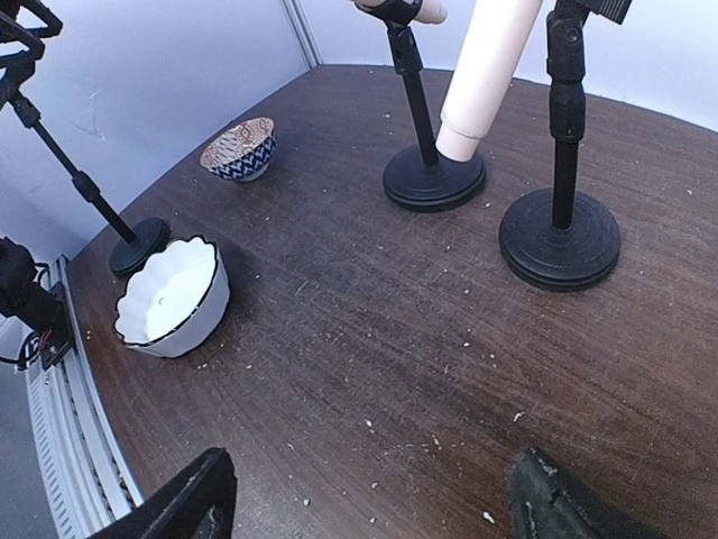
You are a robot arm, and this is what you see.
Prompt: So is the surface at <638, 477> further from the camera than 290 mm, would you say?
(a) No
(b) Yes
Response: a

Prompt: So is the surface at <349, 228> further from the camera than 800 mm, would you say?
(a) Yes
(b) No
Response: b

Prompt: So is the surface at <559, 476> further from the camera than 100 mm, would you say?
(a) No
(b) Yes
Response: a

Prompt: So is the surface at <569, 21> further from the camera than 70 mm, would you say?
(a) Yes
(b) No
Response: a

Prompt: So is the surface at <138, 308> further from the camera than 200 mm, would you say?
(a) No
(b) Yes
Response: b

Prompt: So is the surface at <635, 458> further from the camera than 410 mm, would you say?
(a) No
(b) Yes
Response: a

